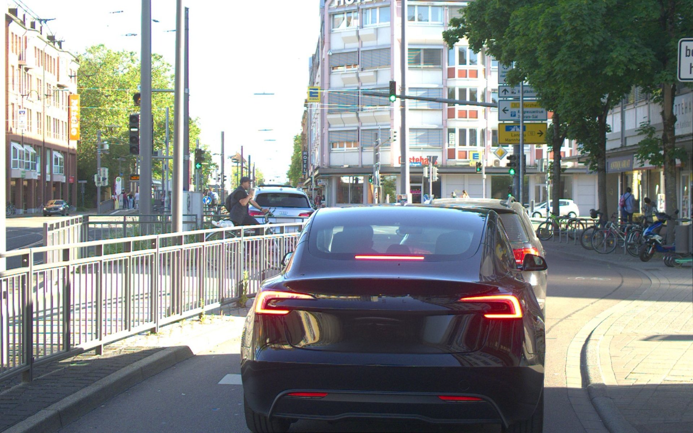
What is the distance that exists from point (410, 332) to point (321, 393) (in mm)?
598

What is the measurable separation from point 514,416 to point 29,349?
3.74 m

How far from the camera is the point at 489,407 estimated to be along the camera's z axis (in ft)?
22.4

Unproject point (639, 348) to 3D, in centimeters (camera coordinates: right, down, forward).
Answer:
(293, 134, 1227)

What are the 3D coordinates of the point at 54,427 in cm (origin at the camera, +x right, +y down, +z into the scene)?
(-178, 131, 759)

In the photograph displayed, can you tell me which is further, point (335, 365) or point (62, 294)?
point (62, 294)

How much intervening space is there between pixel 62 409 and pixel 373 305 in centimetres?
235

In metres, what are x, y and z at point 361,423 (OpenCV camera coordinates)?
(0.10, 1.16, 6.81)

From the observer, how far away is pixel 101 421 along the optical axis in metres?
8.26

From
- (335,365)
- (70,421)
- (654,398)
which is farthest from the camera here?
(654,398)

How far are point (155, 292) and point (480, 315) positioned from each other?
529 cm

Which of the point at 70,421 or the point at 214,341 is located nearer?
the point at 70,421

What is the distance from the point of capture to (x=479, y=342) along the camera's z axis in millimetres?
6864

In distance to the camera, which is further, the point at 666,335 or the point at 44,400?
the point at 666,335

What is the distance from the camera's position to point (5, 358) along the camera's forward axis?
27.0 feet

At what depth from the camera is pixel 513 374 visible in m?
6.78

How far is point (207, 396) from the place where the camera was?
9309mm

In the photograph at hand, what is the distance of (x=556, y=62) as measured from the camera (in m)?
29.5

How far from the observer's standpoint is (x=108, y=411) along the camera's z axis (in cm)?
856

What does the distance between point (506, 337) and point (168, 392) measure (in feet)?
11.3

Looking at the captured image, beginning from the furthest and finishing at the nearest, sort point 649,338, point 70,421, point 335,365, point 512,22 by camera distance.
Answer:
point 512,22 > point 649,338 > point 70,421 > point 335,365

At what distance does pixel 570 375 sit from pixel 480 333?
3799mm

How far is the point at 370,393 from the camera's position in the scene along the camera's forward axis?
22.3 feet
